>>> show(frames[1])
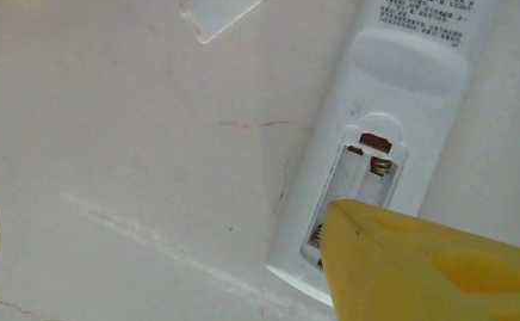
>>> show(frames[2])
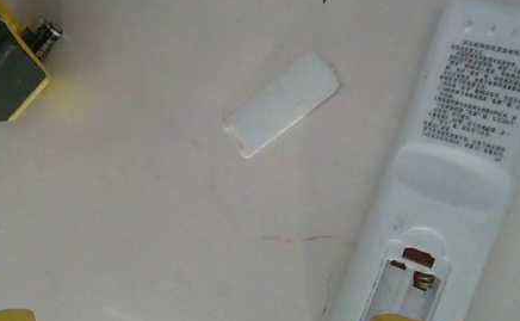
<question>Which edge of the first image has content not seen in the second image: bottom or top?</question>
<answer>Bottom</answer>
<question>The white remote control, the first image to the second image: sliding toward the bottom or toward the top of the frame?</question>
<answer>Toward the bottom</answer>
